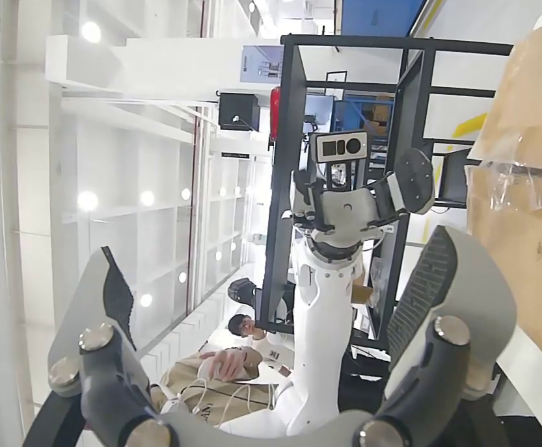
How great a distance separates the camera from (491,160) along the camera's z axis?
27.7 cm

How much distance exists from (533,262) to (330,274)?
24.0 cm

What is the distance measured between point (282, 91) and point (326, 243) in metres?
0.572

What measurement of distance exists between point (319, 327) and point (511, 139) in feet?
1.096

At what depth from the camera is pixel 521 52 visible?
264 mm

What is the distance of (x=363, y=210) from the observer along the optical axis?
0.326 metres

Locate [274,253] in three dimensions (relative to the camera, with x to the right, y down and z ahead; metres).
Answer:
(-0.002, 0.096, 0.865)

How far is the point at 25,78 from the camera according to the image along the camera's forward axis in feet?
8.500

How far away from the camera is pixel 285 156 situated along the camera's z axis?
2.783 feet

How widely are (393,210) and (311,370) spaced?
11.82 inches

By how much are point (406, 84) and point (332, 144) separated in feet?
2.473

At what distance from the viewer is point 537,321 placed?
8.16 inches

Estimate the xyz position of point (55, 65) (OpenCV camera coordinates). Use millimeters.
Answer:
(-1849, -1316, 2606)

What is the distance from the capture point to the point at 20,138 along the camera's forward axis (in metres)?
2.605

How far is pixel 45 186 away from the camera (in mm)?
2596

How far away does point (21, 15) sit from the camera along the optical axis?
100.51 inches

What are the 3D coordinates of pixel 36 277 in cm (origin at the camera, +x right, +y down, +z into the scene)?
(-191.5, 45.9, 254.5)
